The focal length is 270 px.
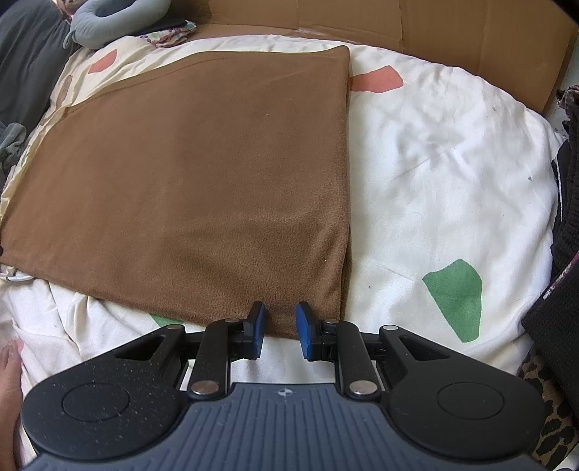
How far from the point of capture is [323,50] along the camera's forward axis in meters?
0.272

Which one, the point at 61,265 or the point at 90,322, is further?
the point at 61,265

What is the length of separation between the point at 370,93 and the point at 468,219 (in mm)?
166

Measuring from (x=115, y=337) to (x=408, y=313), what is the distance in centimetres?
20.1

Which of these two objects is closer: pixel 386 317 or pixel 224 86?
pixel 386 317

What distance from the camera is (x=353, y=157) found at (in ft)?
0.685

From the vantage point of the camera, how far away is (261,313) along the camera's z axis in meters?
0.115

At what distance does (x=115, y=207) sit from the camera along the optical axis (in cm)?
21.2

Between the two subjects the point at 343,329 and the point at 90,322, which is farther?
the point at 90,322

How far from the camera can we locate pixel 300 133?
0.684 ft

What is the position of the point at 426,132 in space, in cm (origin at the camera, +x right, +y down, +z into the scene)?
(12.6, -10.3, 20.9)

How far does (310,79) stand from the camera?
0.792 feet

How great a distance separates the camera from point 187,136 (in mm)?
236

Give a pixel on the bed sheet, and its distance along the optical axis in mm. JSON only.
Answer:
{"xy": [441, 174], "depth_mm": 188}

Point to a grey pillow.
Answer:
(108, 18)

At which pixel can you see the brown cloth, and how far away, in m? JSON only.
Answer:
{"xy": [203, 188], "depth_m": 0.200}

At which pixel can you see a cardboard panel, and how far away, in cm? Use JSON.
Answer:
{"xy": [415, 32], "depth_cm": 25.9}

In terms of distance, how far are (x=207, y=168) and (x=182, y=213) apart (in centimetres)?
4.5

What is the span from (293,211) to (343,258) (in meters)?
0.046

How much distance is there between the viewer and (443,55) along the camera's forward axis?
0.851ft

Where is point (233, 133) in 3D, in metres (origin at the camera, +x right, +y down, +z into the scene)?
(-0.049, -0.100, 0.224)
